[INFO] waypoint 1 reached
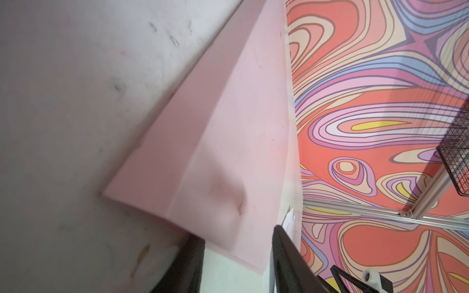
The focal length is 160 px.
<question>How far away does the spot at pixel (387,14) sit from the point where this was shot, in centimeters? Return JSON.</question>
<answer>{"result_cm": 35.8}</answer>
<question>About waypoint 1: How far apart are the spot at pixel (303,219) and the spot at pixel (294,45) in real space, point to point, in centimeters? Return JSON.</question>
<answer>{"result_cm": 76.7}</answer>
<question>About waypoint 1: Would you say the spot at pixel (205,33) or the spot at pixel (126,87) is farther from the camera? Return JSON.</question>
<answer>{"result": "spot at pixel (205,33)"}</answer>
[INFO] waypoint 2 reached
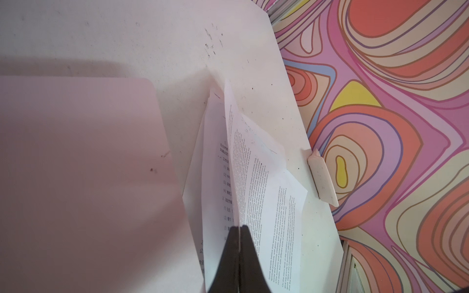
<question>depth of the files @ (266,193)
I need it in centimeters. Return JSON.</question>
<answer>{"result_cm": 27.4}</answer>
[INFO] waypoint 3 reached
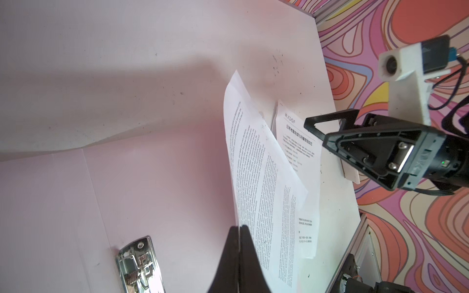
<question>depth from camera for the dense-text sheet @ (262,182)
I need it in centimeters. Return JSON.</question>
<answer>{"result_cm": 23.2}</answer>
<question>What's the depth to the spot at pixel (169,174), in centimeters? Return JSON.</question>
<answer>{"result_cm": 21.2}</answer>
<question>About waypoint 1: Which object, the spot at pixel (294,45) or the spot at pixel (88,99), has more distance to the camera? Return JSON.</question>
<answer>{"result": "spot at pixel (294,45)"}</answer>
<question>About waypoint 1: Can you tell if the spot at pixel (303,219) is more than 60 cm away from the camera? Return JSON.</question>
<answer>{"result": true}</answer>
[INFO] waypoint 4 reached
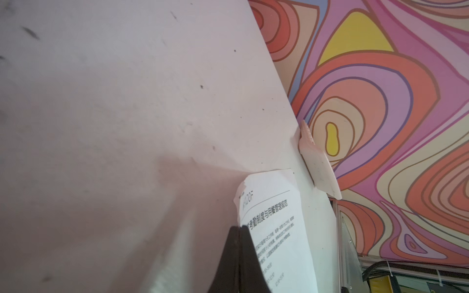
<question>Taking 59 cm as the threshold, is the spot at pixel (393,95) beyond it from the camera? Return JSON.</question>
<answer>{"result": false}</answer>
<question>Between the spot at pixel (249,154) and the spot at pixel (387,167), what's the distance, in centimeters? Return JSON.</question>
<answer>{"result_cm": 40.8}</answer>
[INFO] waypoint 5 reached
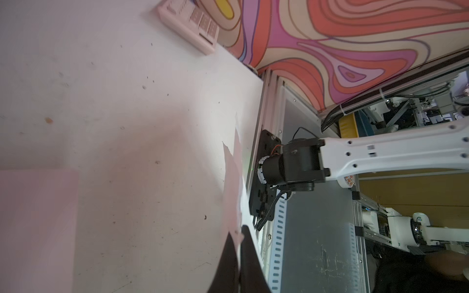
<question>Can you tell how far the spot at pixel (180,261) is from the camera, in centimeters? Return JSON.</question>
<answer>{"result_cm": 25.4}</answer>
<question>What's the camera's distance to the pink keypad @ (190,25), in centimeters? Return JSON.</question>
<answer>{"result_cm": 34.1}</answer>
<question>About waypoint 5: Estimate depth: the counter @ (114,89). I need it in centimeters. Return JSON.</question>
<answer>{"result_cm": 25.8}</answer>
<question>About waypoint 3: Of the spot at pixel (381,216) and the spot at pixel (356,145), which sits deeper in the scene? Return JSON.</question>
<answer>{"result": "spot at pixel (381,216)"}</answer>
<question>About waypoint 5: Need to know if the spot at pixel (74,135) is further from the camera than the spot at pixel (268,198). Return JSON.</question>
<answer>{"result": false}</answer>
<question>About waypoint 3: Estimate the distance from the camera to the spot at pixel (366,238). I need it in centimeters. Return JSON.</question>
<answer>{"result_cm": 60.9}</answer>
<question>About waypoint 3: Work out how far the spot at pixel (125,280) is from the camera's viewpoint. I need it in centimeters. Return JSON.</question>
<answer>{"result_cm": 17.2}</answer>
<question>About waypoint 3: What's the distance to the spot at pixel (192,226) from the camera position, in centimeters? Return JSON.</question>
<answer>{"result_cm": 22.2}</answer>
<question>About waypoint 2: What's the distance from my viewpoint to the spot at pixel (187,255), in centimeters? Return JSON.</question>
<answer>{"result_cm": 12.0}</answer>
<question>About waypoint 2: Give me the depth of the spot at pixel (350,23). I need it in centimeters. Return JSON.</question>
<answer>{"result_cm": 43.6}</answer>
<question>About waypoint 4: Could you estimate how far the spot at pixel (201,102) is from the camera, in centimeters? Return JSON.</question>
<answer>{"result_cm": 14.6}</answer>
